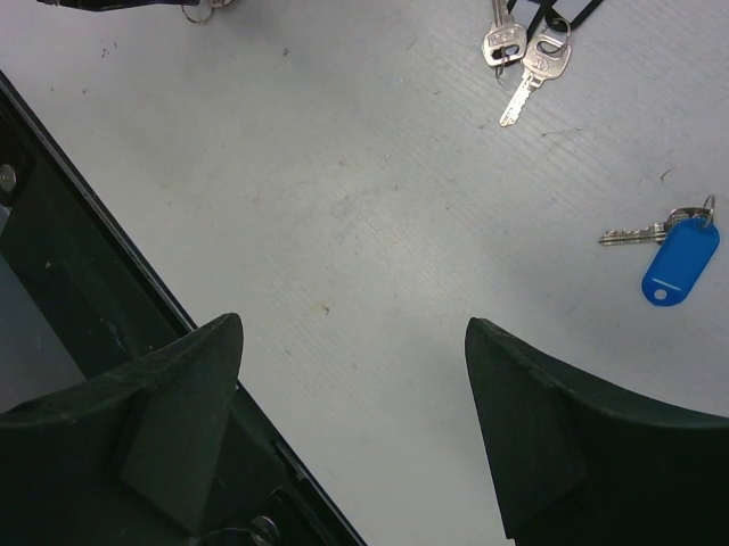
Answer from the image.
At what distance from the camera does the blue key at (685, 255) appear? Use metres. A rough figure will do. approx. 0.23 metres
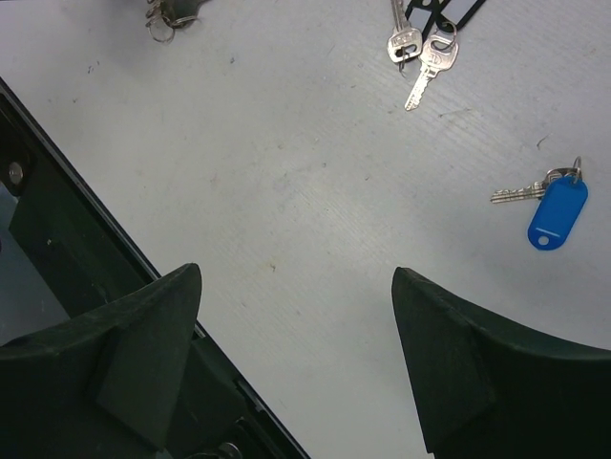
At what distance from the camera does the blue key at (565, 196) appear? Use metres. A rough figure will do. approx. 0.23 metres
